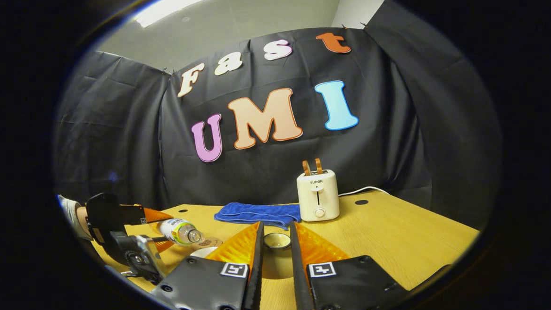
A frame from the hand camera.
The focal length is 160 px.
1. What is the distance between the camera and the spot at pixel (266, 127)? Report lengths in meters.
About 0.802 m.
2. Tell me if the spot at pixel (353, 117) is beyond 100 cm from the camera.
no
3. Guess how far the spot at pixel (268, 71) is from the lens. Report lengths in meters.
About 0.870 m from the camera.
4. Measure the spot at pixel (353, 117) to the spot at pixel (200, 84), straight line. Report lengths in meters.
It's about 1.179 m.
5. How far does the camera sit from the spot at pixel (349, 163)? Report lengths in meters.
About 0.631 m from the camera.
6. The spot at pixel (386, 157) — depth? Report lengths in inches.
Approximately 22.1 in.
